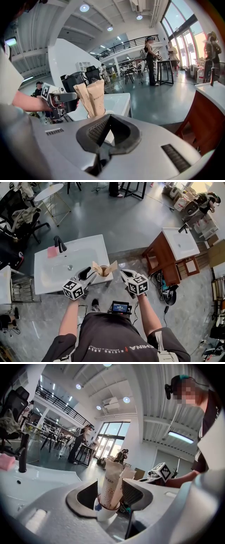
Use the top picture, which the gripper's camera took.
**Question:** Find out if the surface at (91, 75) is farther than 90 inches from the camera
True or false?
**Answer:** False.

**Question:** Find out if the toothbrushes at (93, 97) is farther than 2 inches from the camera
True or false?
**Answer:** True.

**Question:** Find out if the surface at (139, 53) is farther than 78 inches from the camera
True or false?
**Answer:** True.

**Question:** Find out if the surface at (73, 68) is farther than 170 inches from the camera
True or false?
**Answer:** False.

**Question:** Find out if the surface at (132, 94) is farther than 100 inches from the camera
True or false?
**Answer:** False.

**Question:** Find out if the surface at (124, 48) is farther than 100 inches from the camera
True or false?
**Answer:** True.

